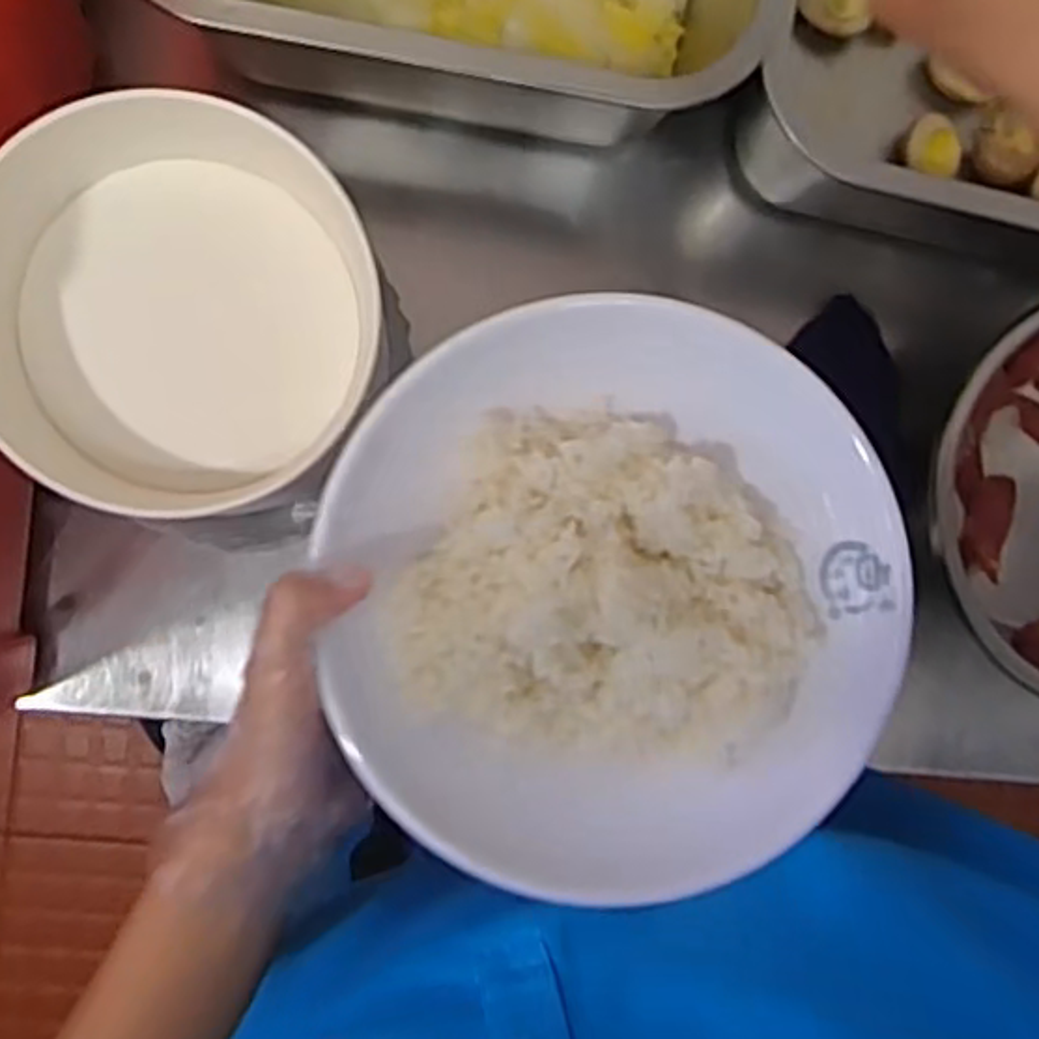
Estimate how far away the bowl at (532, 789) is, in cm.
38.0
